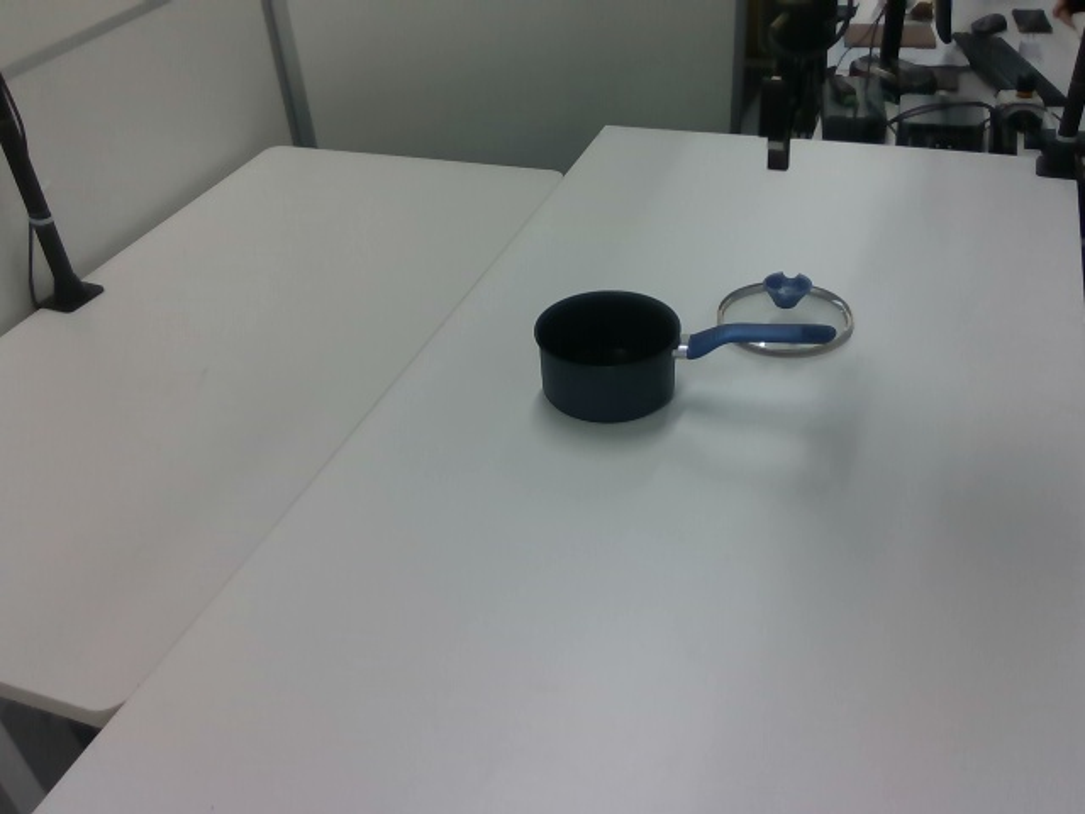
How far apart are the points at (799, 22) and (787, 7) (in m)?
0.027
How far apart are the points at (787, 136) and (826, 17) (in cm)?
11.4
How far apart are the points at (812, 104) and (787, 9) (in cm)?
13.6
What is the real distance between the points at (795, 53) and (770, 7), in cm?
4.9
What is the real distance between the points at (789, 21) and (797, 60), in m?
0.041
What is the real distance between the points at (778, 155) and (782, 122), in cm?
4.6
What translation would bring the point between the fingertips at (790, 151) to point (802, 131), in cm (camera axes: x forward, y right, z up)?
2.7, 1.9, 2.9
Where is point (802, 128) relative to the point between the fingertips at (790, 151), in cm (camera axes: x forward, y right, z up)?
2.5, 1.9, 3.2
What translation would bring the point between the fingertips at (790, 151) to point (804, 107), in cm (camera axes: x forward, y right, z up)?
1.0, 1.7, 5.0
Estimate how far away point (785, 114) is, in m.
1.004
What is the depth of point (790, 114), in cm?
102.7
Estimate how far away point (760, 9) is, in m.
0.999
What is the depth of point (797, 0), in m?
0.970
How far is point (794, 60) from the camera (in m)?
1.000
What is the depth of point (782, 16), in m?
0.981
